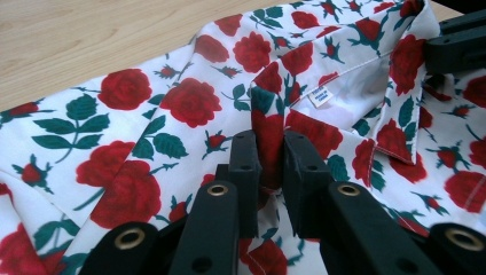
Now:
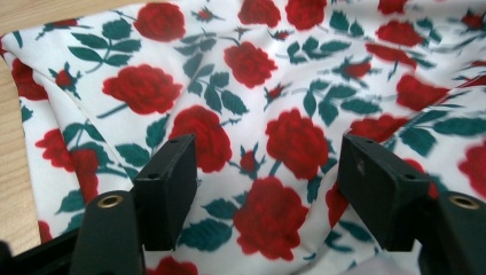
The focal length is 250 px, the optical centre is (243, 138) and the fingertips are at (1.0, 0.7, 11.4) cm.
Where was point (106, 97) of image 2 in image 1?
[80, 186]
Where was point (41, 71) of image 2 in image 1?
[3, 168]
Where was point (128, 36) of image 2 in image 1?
[95, 112]
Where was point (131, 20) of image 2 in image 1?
[95, 93]
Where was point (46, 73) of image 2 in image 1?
[9, 170]
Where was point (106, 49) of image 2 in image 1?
[73, 133]
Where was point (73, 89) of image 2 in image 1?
[44, 184]
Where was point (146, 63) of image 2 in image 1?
[117, 139]
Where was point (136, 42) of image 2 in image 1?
[104, 118]
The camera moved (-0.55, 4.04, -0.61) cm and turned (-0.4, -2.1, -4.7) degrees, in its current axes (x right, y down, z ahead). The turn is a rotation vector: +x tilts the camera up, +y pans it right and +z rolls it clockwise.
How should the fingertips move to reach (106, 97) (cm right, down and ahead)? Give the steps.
In image 1: (80, 186)
Lens distortion: small
Corrected for the turn = (80, 186) rotated by (0.4, 2.1, 4.7) degrees = (90, 170)
Shift in y = 170 - 97 = 73 px
Pixels from centre = 170 - 138 = 32 px
Depth = (focal length * move down - pixels from centre * move ahead) / shift = (250 * 4.04 - 32 * (-0.61)) / 73 = (1010 - (-19.52)) / 73 = 1029.52 / 73 = 14.1 cm
Right of the camera = (x - centre x) * depth / focal length = (106 - 243) * 14.1 / 250 = -7.7 cm
Down from the camera = (y - centre y) * depth / focal length = (97 - 138) * 14.1 / 250 = -2.3 cm
From the fingertips = (right, down, depth) - fingertips = (-7.7, -2.3, 14.1) - (1.0, 0.7, 11.4) = (-8.7, -3.0, 2.7) cm
Between the fingers? no
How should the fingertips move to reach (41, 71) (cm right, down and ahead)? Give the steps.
In image 1: (3, 168)
Lens distortion: small
Corrected for the turn = (3, 168) rotated by (0.4, 2.1, 4.7) degrees = (19, 147)
Shift in y = 147 - 71 = 76 px
Pixels from centre = 147 - 138 = 9 px
Depth = (focal length * move down - pixels from centre * move ahead) / shift = (250 * 4.04 - 9 * (-0.61)) / 76 = (1010 - (-5.49)) / 76 = 1015.49 / 76 = 13.4 cm
Right of the camera: about -11.0 cm
Down from the camera: about -3.6 cm
From the fingertips = (right, down, depth) - fingertips = (-11.0, -3.6, 13.4) - (1.0, 0.7, 11.4) = (-12.0, -4.3, 2.0) cm
Between the fingers? no
